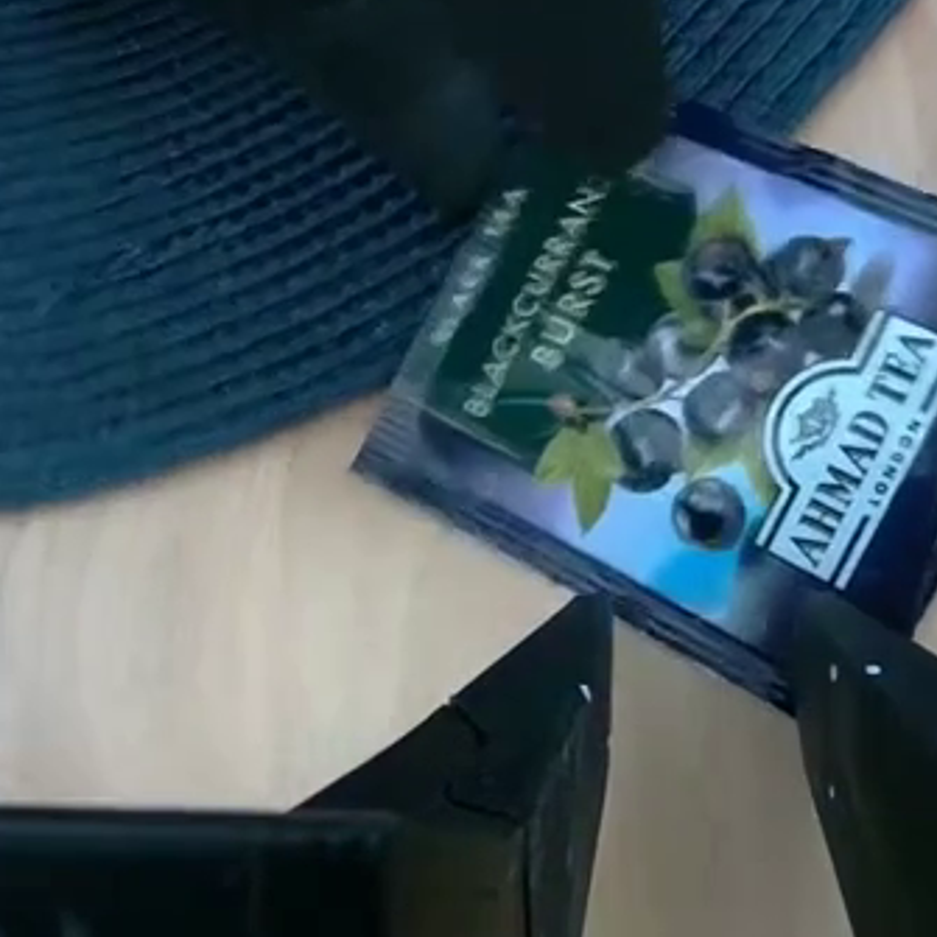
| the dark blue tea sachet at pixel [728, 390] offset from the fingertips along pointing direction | 1.7 cm |
